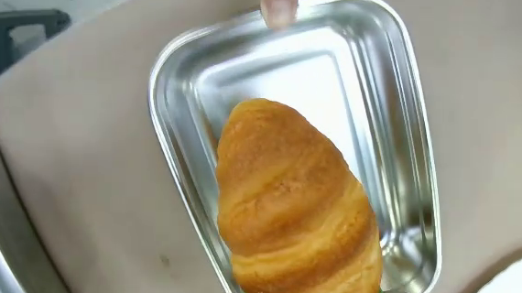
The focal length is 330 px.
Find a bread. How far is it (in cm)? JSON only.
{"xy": [299, 225], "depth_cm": 10.0}
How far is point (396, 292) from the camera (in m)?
0.118
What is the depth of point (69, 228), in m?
0.208
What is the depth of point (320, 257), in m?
0.101
